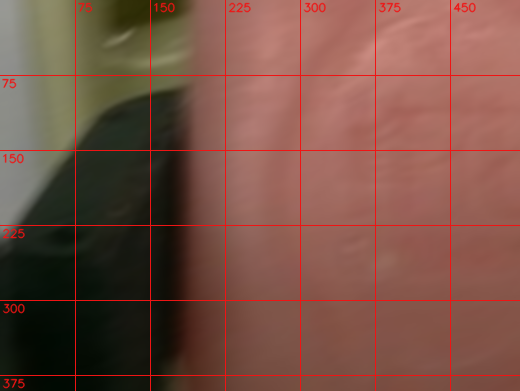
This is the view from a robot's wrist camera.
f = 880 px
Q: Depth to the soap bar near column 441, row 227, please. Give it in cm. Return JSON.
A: {"estimate_cm": 8.3}
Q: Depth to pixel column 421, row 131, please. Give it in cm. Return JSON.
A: {"estimate_cm": 8.3}
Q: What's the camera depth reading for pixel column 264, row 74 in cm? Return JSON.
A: {"estimate_cm": 8.6}
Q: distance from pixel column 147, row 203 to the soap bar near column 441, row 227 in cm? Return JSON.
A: {"estimate_cm": 2.8}
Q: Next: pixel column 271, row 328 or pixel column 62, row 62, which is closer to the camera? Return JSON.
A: {"estimate": "pixel column 271, row 328"}
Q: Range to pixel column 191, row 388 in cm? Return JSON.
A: {"estimate_cm": 8.7}
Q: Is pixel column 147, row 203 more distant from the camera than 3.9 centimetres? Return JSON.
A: {"estimate": true}
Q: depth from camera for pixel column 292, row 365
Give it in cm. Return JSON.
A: {"estimate_cm": 8.4}
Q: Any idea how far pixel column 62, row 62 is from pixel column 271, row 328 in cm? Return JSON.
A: {"estimate_cm": 6.3}
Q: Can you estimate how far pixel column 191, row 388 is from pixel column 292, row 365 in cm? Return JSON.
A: {"estimate_cm": 1.0}
